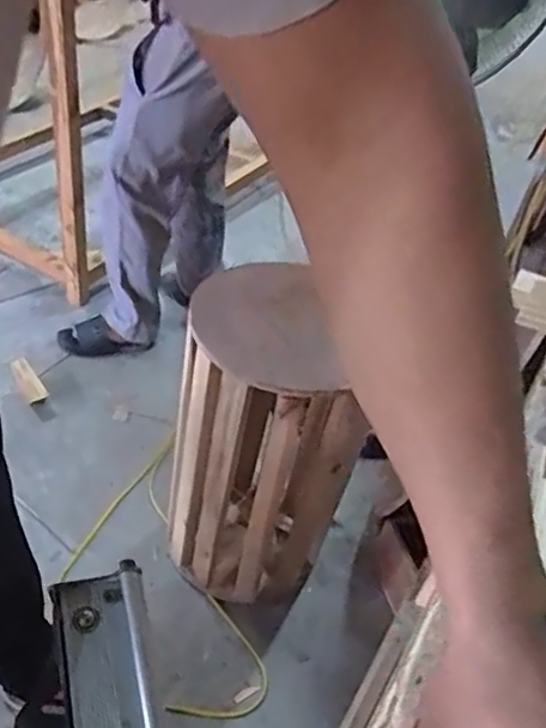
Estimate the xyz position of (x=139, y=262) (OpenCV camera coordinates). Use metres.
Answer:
(-0.336, -0.239, 1.715)

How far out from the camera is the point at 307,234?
12.63 inches

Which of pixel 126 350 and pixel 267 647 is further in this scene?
pixel 126 350

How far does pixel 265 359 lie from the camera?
959 mm

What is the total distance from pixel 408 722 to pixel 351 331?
250 mm

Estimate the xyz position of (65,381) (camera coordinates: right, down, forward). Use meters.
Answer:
(-0.524, 0.044, 1.663)

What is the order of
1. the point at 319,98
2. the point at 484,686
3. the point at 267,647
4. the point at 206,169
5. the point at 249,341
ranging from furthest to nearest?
the point at 206,169, the point at 267,647, the point at 249,341, the point at 484,686, the point at 319,98

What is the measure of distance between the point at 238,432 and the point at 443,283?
0.747 metres

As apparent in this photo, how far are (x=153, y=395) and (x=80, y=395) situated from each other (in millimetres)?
182

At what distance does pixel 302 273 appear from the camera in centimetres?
112.7

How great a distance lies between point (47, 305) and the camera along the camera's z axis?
1927mm

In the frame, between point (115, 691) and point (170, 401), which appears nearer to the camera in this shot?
point (115, 691)

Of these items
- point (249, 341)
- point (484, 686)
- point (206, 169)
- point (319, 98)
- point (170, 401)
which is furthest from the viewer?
point (206, 169)

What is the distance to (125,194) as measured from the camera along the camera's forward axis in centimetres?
159.5

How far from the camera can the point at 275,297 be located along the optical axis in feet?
3.570

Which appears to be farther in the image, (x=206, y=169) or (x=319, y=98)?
(x=206, y=169)

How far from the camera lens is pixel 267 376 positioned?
94.1 centimetres

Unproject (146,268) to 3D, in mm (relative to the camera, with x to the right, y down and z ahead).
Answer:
(-326, -229, 1751)

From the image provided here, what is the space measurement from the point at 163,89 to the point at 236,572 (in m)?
0.970

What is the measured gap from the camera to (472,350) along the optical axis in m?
0.293

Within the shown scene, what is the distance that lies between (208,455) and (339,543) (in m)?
0.463

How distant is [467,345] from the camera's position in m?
0.293

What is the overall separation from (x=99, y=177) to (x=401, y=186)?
4.646 ft
